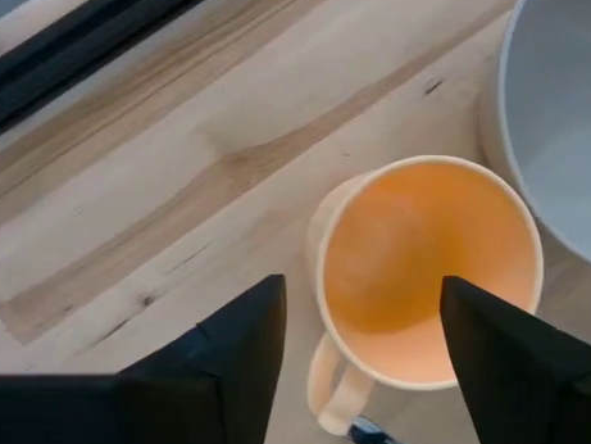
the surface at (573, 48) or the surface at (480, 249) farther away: surface at (573, 48)
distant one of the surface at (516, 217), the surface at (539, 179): surface at (539, 179)
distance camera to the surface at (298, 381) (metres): 0.239
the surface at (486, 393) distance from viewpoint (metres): 0.079
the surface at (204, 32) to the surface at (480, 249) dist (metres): 0.180
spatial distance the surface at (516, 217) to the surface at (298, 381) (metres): 0.153
